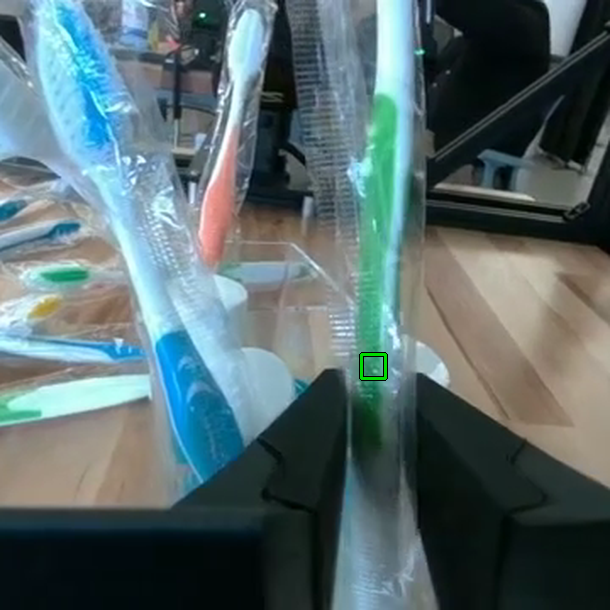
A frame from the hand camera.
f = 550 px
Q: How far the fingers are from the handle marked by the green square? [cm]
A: 1.7
